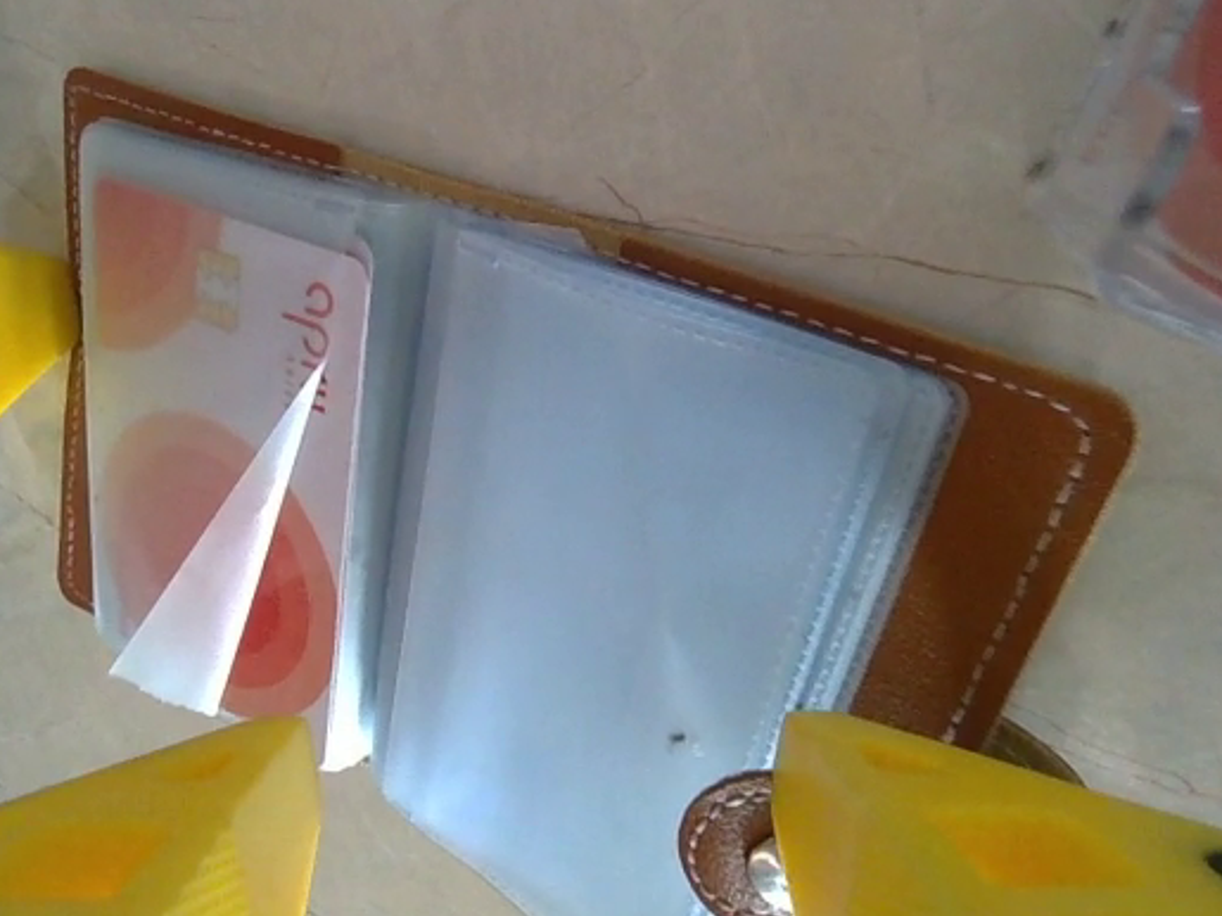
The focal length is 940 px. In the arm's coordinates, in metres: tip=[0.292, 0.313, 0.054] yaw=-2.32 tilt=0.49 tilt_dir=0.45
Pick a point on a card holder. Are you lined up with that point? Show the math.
Card holder: pixel (682, 528)
Going straight down, the gripper lands at: (639, 637)
Error right in the image ≈ 0.006 m
Error up in the image ≈ 0.016 m
Image right, in the arm's axes = (cos(yaw), sin(yaw)) = (cos(-2.32), sin(-2.32)) = (-0.681, -0.732)
Image up, in the arm's axes = (-sin(yaw), cos(yaw)) = (0.732, -0.681)
Move = error right × image right + error up × image up = 0.006 × (-0.681, -0.732) + 0.016 × (0.732, -0.681) = (0.008, -0.015) m
Target = tip + move = (0.292, 0.313) + (0.008, -0.015) = (0.300, 0.298) m
Distance to move = √(0.008² + (-0.015)²) = 0.017 m
Lined up (within 0.02 m)? 0.017 < 0.02, so yes
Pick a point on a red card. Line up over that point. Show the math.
Red card: pixel (219, 433)
Going straight down, the gripper lands at: (639, 637)
Error right in the image ≈ -0.068 m
Error up in the image ≈ 0.017 m
Image right, in the arm's axes = (cos(yaw), sin(yaw)) = (cos(-2.32), sin(-2.32)) = (-0.681, -0.732)
Image up, in the arm's axes = (-sin(yaw), cos(yaw)) = (0.732, -0.681)
Move = error right × image right + error up × image up = -0.068 × (-0.681, -0.732) + 0.017 × (0.732, -0.681) = (0.059, 0.038) m
Target = tip + move = (0.292, 0.313) + (0.059, 0.038) = (0.351, 0.351) m
Distance to move = √(0.059² + 0.038²) = 0.070 m
Lined up before the move (within 0.02 m)? 0.070 ≥ 0.02, so no
